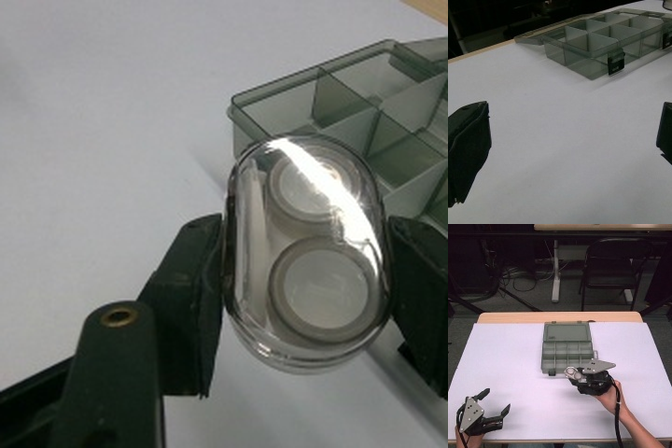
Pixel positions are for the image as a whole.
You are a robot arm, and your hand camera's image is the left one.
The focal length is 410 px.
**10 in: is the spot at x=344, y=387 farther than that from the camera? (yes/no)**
No

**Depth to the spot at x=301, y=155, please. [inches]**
Approx. 3.5 in

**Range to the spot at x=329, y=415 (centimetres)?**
Approx. 15.4 cm

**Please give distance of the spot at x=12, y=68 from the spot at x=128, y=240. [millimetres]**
Approx. 185 mm

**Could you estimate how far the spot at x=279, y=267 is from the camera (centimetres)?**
Approx. 7.8 cm

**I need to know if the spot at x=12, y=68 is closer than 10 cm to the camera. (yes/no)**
No

